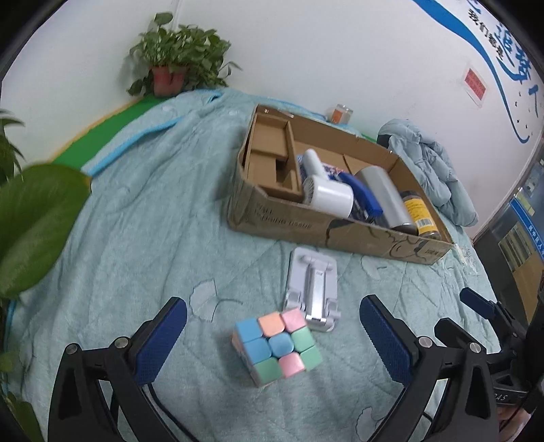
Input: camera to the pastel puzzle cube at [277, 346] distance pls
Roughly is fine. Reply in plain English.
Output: The pastel puzzle cube at [277, 346] sits about 15 cm away.
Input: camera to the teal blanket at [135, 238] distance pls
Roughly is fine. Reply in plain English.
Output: The teal blanket at [135, 238] sits about 23 cm away.
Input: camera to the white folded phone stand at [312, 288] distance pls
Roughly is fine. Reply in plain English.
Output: The white folded phone stand at [312, 288] sits about 24 cm away.
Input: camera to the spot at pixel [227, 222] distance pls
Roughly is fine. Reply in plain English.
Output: The spot at pixel [227, 222] sits about 29 cm away.
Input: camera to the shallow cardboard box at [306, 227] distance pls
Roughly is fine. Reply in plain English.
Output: The shallow cardboard box at [306, 227] sits about 27 cm away.
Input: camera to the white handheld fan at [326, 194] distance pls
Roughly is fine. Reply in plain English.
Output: The white handheld fan at [326, 194] sits about 25 cm away.
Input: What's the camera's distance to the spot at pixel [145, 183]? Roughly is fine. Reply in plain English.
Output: Estimated at 28 cm.
